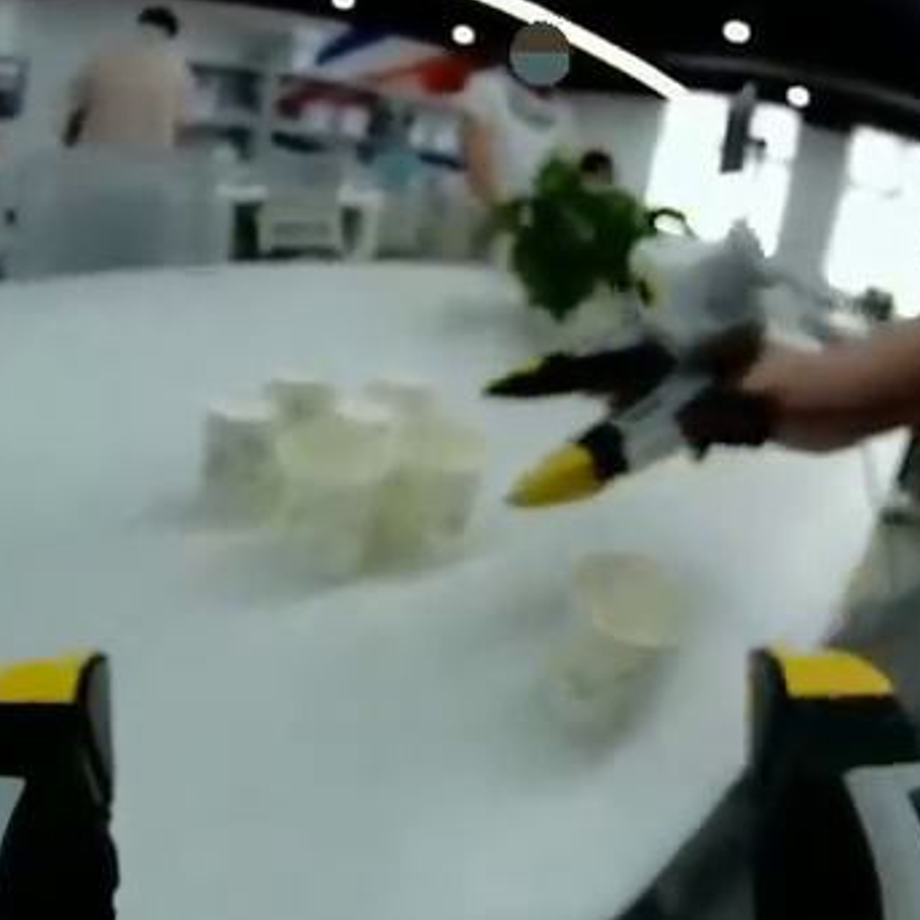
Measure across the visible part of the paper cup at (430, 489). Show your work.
True size ~ 10.6 cm
Edges: (413, 559), (449, 416)
Size in pixels = sqrt((449 - 413)**2 + (559 - 416)**2) = 147 px
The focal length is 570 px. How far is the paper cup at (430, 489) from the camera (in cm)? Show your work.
Distance from the camera = focal length * true size / size in pixels = 570 * 10.6 / 147 = 41.1 cm
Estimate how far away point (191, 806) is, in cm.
19.8
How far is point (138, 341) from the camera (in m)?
0.682
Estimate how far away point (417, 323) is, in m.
0.931
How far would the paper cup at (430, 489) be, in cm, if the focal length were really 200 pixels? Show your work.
Distance from the camera = focal length * true size / size in pixels = 200 * 10.6 / 147 = 14.4 cm
